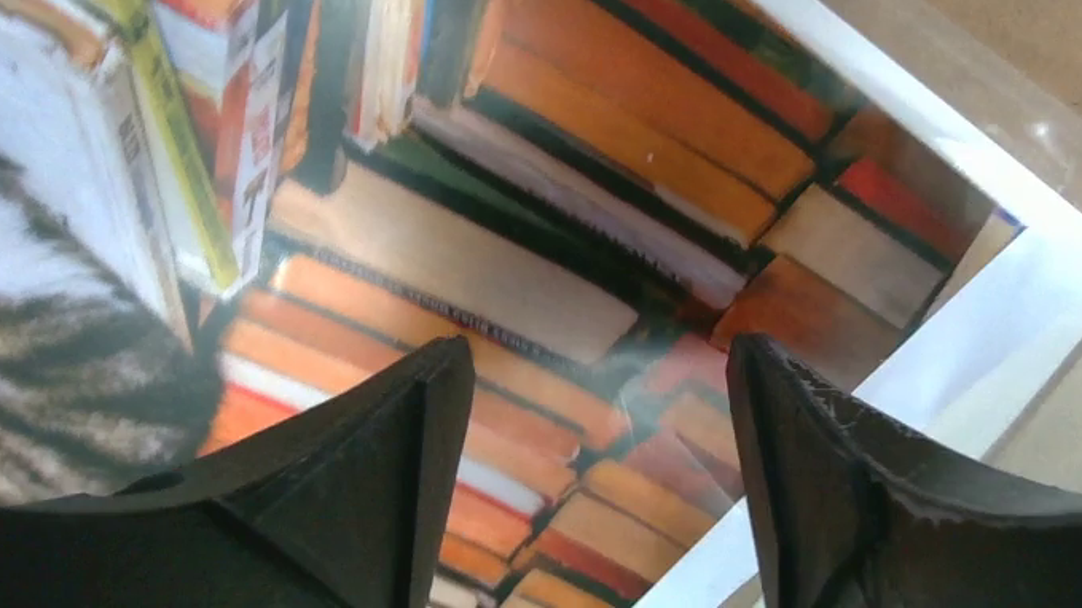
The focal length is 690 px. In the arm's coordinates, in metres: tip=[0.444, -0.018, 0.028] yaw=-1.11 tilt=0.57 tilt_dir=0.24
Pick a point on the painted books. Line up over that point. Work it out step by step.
Painted books: at (555, 309)
Where the gripper would land: (598, 332)
Gap right in the image ≈ -0.009 m
Gap up in the image ≈ 0.006 m
Image right, in the arm's axes = (cos(yaw), sin(yaw)) = (cos(-1.11), sin(-1.11)) = (0.445, -0.896)
Image up, in the arm's axes = (-sin(yaw), cos(yaw)) = (0.896, 0.445)
Move = gap right × image right + gap up × image up = -0.009 × (0.445, -0.896) + 0.006 × (0.896, 0.445) = (0.001, 0.011) m
Goal = tip + move = (0.444, -0.018) + (0.001, 0.011) = (0.445, -0.007) m
Length of the move = √(0.001² + 0.011²) = 0.011 m
Lined up before the move (within 0.02 m)? 0.011 < 0.02, so yes
